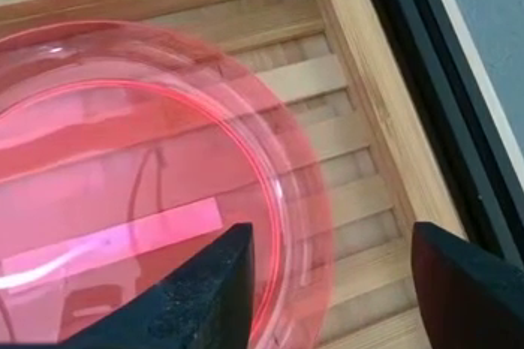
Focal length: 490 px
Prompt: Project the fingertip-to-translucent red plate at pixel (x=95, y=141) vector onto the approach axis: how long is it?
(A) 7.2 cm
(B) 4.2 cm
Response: (A)

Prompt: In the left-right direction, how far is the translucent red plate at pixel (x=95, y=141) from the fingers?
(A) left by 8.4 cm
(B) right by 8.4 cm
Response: (A)

